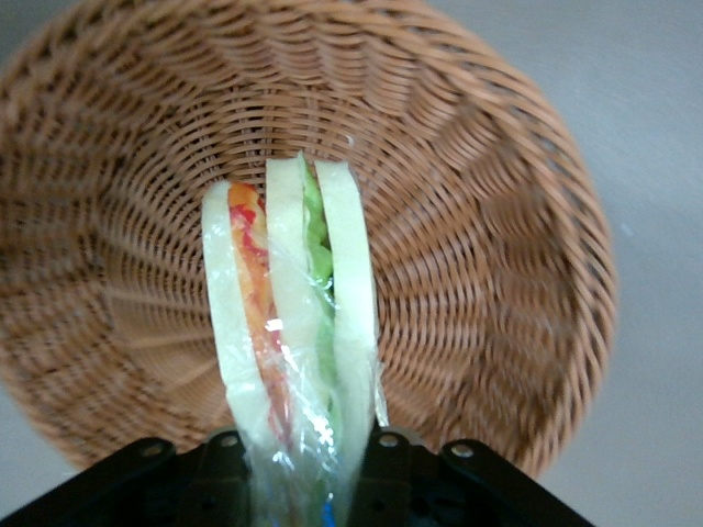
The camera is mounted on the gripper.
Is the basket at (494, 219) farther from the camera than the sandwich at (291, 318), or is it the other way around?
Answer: basket
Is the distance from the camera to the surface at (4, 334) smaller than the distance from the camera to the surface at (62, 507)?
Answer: Nope.
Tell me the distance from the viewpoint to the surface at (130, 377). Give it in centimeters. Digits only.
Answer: 25.8
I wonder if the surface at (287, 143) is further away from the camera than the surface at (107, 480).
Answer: Yep.
